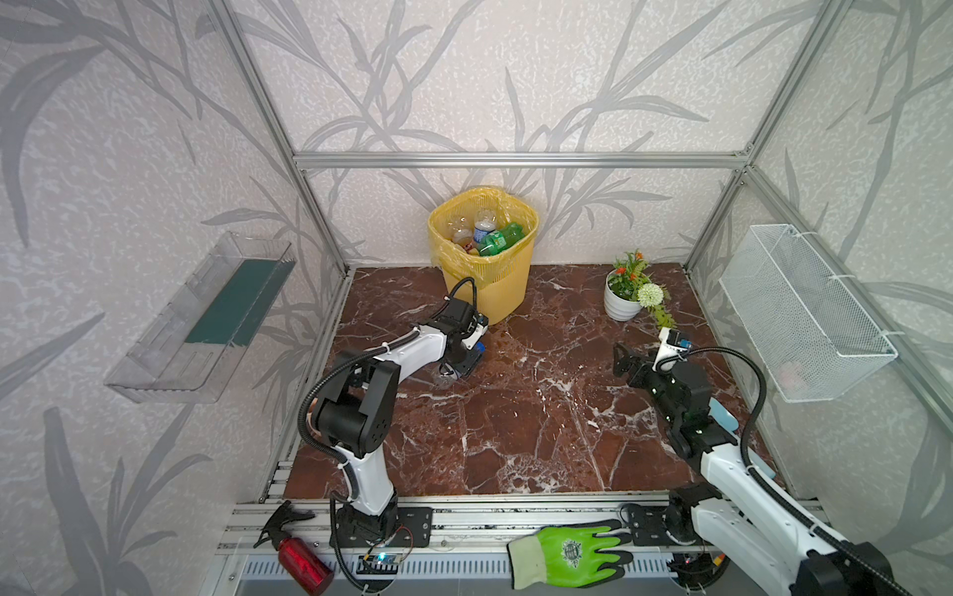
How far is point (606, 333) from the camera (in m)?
1.066
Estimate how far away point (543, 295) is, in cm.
115.8
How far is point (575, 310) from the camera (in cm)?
111.8
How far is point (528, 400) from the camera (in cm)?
93.2
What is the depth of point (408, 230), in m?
1.160
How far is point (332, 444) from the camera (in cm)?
52.6
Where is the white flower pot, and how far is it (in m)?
(621, 309), 1.029 m
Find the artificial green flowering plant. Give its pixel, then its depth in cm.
(631, 280), 99.1 cm
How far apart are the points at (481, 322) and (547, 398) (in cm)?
26.1
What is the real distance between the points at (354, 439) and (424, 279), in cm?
77.0
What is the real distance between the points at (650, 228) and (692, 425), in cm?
70.3
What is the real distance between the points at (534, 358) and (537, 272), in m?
0.328
